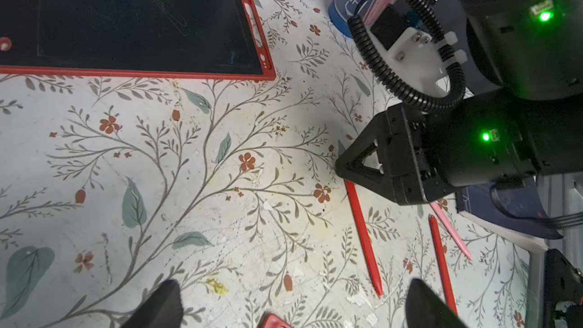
fingertips to the red tablet near [92, 8] along approach axis - 20 cm
the red tablet near [92, 8] horizontal side vs hand - left
fingertips to the floral table cover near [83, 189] along approach axis - 9 cm
the floral table cover left or right of hand - left
wrist frame vert delta from the tool axis to the red tablet near [92, 8] - 5 cm up
